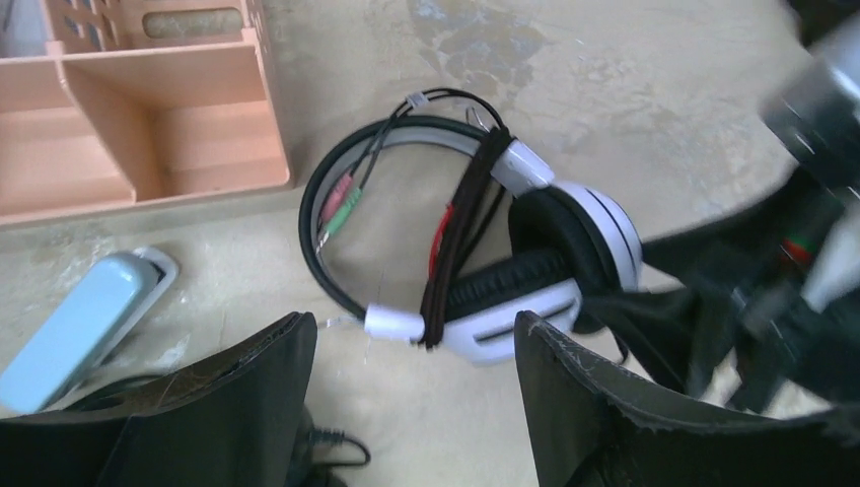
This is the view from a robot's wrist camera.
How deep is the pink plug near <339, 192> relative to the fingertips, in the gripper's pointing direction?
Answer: 13.6 cm
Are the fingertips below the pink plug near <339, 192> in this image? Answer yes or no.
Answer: Yes
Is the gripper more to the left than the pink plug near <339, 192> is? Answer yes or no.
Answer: No
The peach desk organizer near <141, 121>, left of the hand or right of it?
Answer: Left
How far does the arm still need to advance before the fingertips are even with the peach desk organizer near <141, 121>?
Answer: 14.7 cm
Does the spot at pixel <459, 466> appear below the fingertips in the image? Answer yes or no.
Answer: Yes
